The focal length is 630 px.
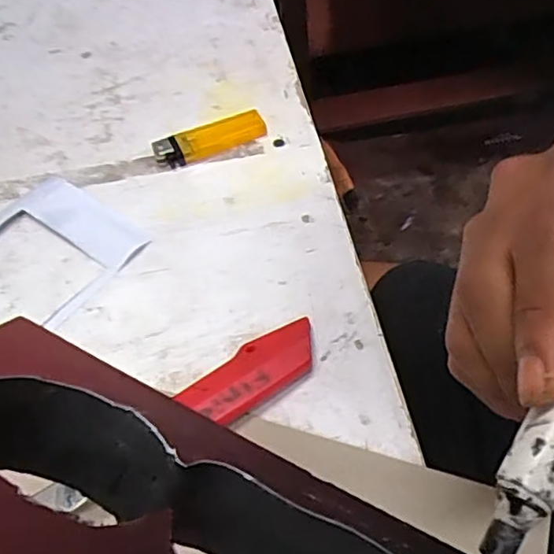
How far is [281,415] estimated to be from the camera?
0.338m

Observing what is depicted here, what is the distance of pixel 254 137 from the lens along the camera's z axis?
47.0 centimetres

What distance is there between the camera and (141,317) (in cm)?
38.6

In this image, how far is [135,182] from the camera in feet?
1.513

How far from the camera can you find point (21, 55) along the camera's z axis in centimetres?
58.0

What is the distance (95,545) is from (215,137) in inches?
15.87

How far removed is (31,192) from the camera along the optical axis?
0.459 m

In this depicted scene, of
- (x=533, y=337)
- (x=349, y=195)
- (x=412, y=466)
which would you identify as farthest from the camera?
(x=349, y=195)

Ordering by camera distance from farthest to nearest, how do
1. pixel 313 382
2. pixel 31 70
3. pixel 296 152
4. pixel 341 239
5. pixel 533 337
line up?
pixel 31 70
pixel 296 152
pixel 341 239
pixel 313 382
pixel 533 337

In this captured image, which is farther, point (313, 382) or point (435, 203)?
point (435, 203)

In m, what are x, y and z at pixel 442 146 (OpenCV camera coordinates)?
(0.411, -0.322, 1.527)

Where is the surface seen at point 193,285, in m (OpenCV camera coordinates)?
(-0.052, 0.005, 0.396)

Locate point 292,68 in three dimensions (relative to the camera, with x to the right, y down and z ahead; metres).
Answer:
(0.013, -0.175, 0.526)

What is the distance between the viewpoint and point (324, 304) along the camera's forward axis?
378mm

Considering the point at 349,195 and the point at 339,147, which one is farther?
the point at 339,147

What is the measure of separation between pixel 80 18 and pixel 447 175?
101.4 centimetres

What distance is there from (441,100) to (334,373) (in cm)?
90.2

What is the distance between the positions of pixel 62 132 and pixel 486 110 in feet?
4.192

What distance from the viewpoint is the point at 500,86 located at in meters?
1.155

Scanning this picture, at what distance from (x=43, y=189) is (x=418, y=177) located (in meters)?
1.117

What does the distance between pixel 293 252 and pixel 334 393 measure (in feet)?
0.338

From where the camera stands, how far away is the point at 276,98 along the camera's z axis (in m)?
0.500

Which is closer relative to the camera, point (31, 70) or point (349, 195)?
point (31, 70)
